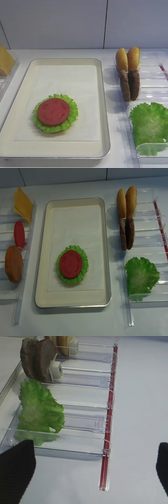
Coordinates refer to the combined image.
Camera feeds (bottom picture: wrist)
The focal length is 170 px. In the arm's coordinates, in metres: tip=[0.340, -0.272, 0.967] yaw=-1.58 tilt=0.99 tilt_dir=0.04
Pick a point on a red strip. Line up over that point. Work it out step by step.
Red strip: pixel (106, 451)
Where the gripper would land: (104, 495)
Offset right in the image: about 0.004 m
Offset up in the image: about 0.071 m
Image right, in the arm's axes = (cos(yaw), sin(yaw)) = (cos(-1.58), sin(-1.58)) = (-0.009, -1.000)
Image up, in the arm's axes = (-sin(yaw), cos(yaw)) = (1.000, -0.009)
Move = offset right * image right + offset up * image up = 0.004 * (-0.009, -1.000) + 0.071 * (1.000, -0.009) = (0.071, -0.005) m
Target = tip + move = (0.340, -0.272) + (0.071, -0.005) = (0.411, -0.277) m
Length of the move = sqrt(0.071^2 + (-0.005)^2) = 0.071 m
Lined up to begin with (within 0.02 m)? 0.071 >= 0.02, so no
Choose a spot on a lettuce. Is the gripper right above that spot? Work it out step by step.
Lettuce: pixel (40, 411)
Where the gripper would land: (104, 495)
Offset right in the image: about -0.102 m
Offset up in the image: about 0.115 m
Image right, in the arm's axes = (cos(yaw), sin(yaw)) = (cos(-1.58), sin(-1.58)) = (-0.009, -1.000)
Image up, in the arm's axes = (-sin(yaw), cos(yaw)) = (1.000, -0.009)
Move = offset right * image right + offset up * image up = -0.102 * (-0.009, -1.000) + 0.115 * (1.000, -0.009) = (0.116, 0.101) m
Target = tip + move = (0.340, -0.272) + (0.116, 0.101) = (0.456, -0.171) m
Length of the move = sqrt(0.116^2 + 0.101^2) = 0.154 m
Lined up (within 0.02 m)? 0.154 >= 0.02, so no
